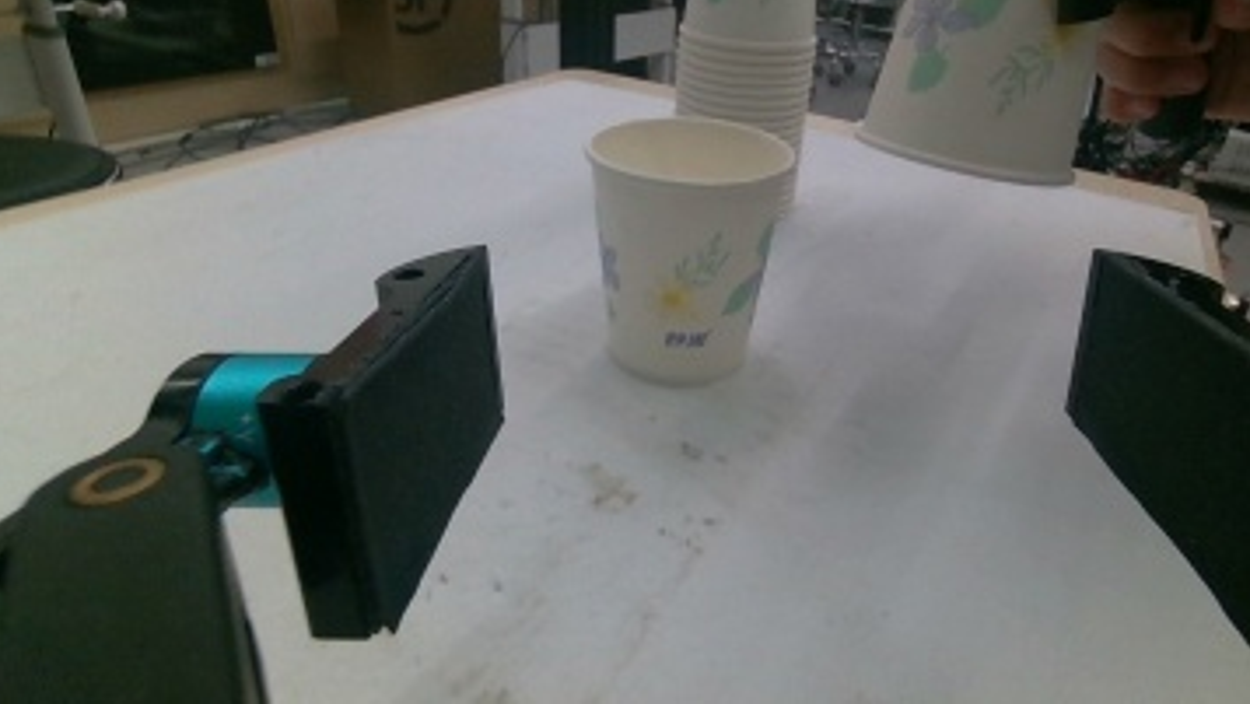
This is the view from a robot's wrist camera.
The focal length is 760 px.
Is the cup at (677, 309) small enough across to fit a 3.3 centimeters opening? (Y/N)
N.
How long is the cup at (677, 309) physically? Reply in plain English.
The longest side of the cup at (677, 309) is approximately 10 centimeters.
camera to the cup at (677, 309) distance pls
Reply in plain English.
The range from the camera to the cup at (677, 309) is 26 centimeters.
